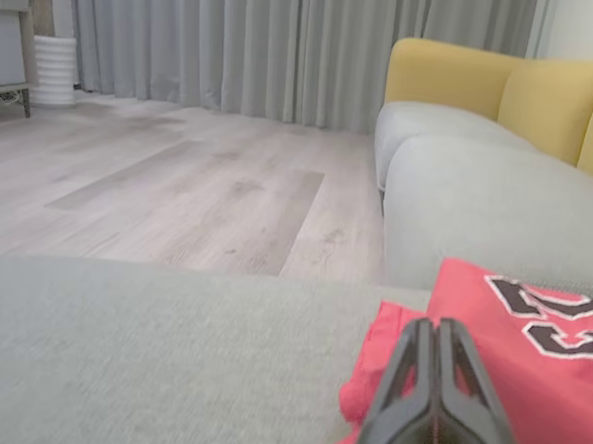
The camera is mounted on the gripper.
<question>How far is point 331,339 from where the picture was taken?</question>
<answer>0.33 metres</answer>
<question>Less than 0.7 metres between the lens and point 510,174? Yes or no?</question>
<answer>no</answer>
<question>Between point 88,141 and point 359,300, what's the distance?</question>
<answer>2.34 metres</answer>
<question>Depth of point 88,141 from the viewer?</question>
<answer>2.51 metres</answer>
